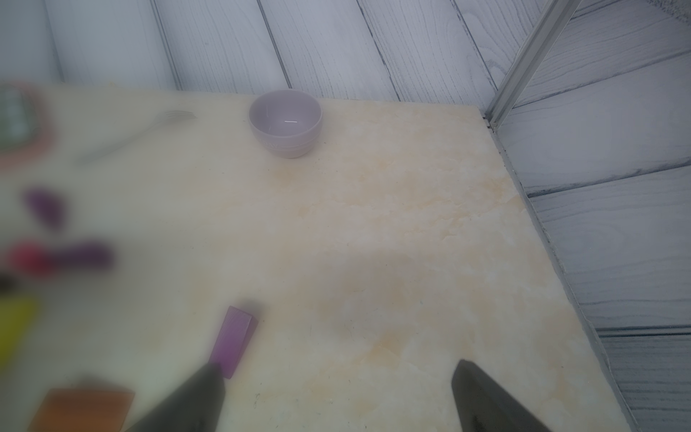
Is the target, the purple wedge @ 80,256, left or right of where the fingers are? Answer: Left
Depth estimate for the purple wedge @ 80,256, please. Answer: 10.8 inches
